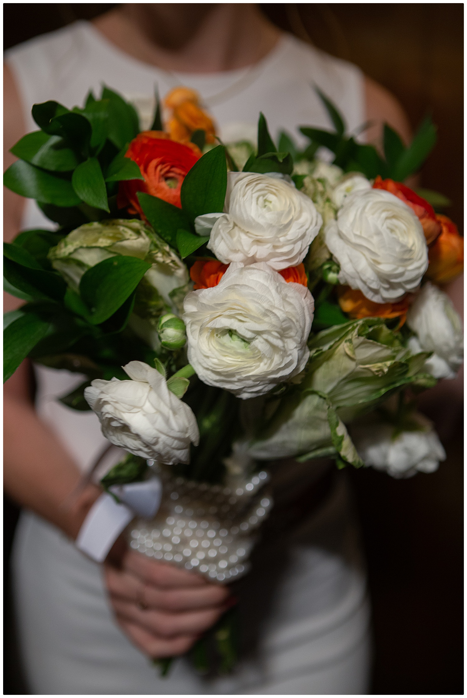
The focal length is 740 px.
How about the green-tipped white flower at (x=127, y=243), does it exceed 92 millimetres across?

no

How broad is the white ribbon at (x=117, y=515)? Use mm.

~28 millimetres

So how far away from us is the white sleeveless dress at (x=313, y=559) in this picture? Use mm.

~657 millimetres

